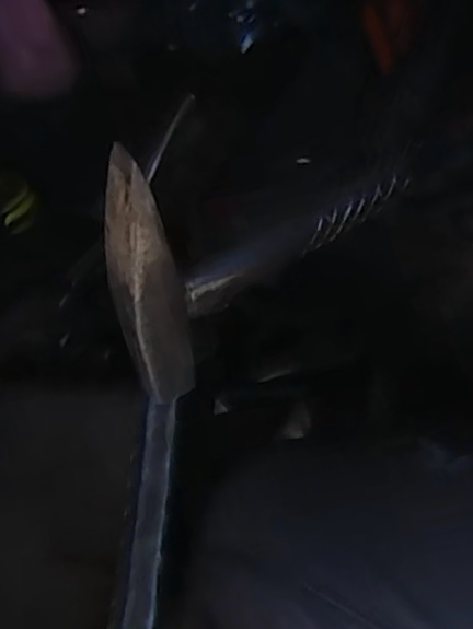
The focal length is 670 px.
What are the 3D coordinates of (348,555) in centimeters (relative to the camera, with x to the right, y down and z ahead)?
(4.5, 9.7, 27.7)

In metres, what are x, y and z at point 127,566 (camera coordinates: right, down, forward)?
(-0.051, 0.117, 0.319)

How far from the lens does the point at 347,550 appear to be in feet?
0.912

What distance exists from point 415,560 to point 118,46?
0.801m

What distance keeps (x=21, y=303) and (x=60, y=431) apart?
0.398 metres

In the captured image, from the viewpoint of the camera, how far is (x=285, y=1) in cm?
84.2

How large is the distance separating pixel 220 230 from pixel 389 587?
1.849 ft

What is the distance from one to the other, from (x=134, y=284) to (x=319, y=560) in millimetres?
142

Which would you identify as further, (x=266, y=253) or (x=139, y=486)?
(x=266, y=253)

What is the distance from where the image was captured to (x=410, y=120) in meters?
0.807

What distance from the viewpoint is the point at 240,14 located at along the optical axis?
0.903m

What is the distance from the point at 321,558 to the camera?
0.278 m

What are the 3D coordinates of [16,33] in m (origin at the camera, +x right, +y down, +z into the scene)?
(-0.225, -0.289, 0.671)

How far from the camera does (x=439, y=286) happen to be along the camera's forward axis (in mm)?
725

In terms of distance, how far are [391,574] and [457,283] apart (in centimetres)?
50.4

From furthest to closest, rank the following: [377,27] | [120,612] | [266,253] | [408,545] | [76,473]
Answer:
[266,253] → [377,27] → [76,473] → [120,612] → [408,545]

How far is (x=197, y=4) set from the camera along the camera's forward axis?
2.939ft

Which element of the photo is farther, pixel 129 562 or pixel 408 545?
pixel 129 562

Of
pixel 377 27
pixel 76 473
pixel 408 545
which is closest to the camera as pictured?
pixel 408 545

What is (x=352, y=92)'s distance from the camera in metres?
0.783

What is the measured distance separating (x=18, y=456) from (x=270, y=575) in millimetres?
147

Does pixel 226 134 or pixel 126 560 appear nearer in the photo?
pixel 126 560

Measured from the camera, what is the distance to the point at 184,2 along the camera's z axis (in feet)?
2.932
